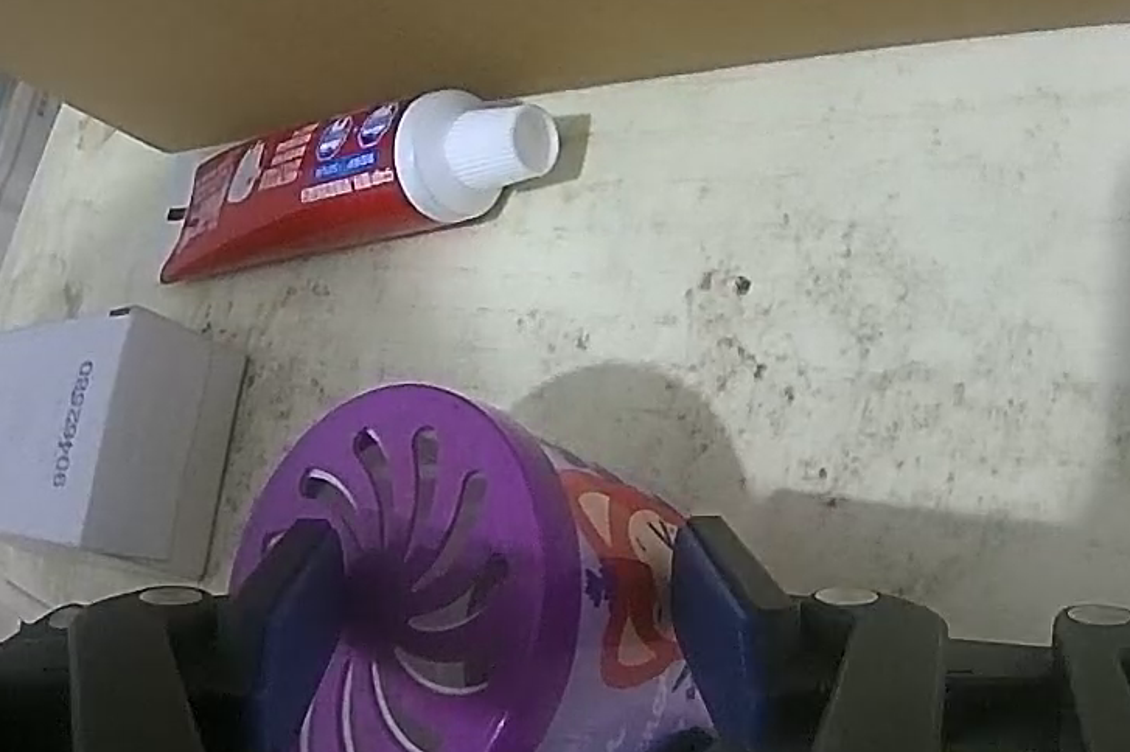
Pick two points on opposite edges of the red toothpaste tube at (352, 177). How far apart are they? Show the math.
True span ~ 2.9 cm
Endpoints: (339, 115), (367, 241)
Apparent span = sqrt((367 - 339)**2 + (241 - 115)**2) = 129 px
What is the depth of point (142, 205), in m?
0.364
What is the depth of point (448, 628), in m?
0.134
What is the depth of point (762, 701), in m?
0.098
